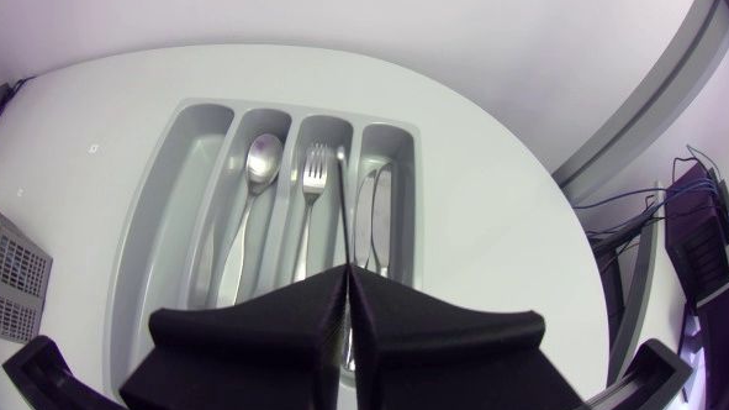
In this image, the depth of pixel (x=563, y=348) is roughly 263 mm.
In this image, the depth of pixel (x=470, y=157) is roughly 371 mm.
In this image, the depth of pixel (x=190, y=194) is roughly 277 mm.
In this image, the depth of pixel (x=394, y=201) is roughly 310 mm.
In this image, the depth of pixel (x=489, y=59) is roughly 443 mm.
